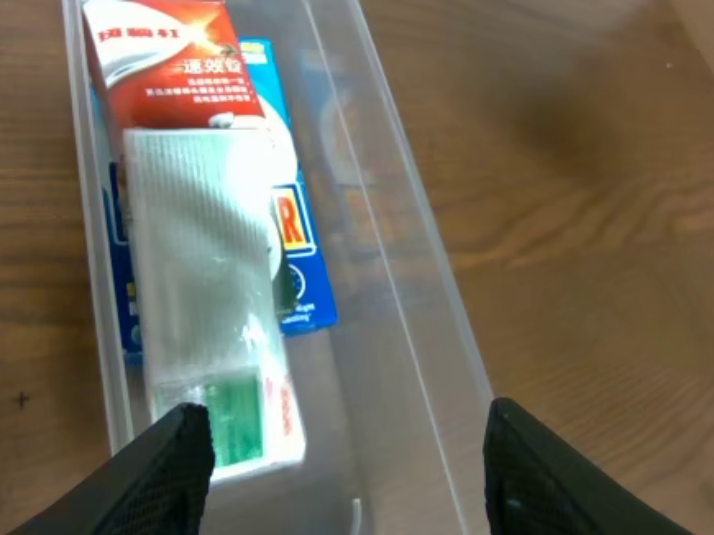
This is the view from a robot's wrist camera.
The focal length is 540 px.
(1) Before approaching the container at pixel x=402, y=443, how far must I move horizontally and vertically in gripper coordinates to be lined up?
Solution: Aligning the claw with the container at pixel x=402, y=443 in the gripper's frame takes 3.7 centimeters to the right and 15.1 centimeters down.
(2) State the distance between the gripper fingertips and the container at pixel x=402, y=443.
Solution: The gap from the gripper tips to the container is around 20.8 centimeters.
